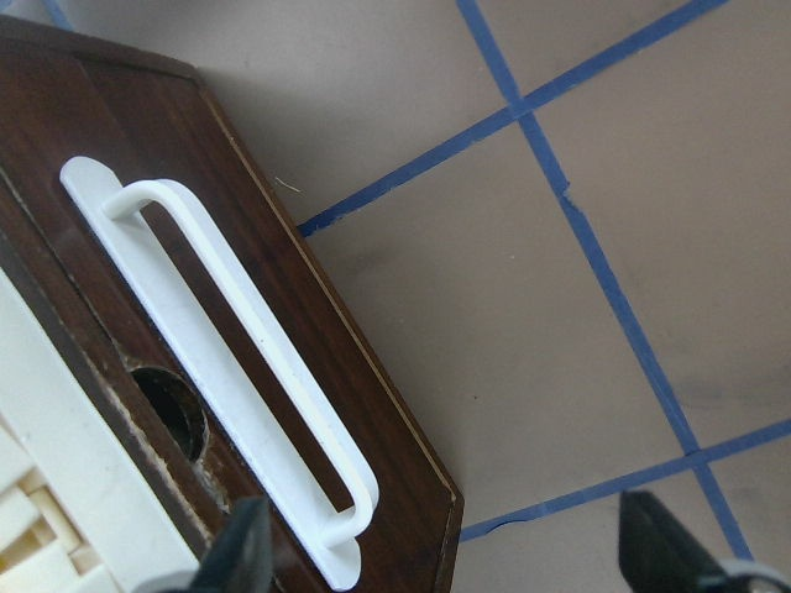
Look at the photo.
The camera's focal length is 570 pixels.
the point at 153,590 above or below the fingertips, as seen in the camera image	below
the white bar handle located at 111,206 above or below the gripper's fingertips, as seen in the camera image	above
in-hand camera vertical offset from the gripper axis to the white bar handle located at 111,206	3.5 inches up
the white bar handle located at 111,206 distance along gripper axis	2.8 inches
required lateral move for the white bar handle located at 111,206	left
